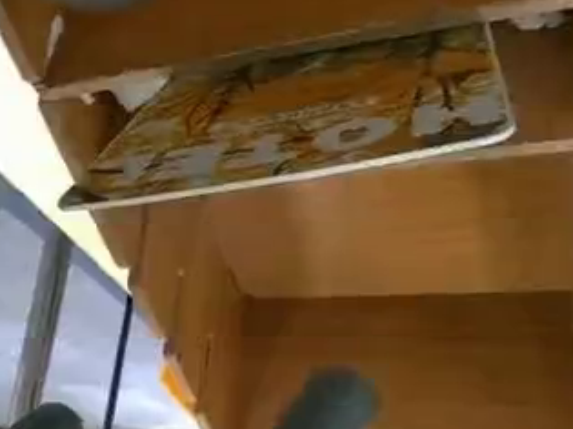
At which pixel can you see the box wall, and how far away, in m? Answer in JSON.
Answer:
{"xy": [462, 224], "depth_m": 0.226}

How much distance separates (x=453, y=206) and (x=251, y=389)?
82mm

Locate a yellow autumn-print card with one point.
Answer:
(301, 111)

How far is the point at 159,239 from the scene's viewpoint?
0.204 m

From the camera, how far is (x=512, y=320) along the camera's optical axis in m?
0.237

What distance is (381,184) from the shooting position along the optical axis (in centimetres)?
21.9

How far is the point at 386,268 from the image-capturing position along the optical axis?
242 mm

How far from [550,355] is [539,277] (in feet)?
0.072

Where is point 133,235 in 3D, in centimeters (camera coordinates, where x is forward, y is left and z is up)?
(19.0, 3.7, -0.5)

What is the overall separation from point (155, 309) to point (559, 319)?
11.4cm

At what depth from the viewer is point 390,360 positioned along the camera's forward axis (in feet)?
0.786

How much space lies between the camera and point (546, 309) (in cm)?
23.7

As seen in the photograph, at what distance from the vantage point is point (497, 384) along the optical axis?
0.752 feet

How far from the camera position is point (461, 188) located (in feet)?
0.711

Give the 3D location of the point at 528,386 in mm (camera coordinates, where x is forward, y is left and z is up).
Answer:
(227, -65, -48)

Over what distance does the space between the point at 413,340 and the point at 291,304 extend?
4.0 cm
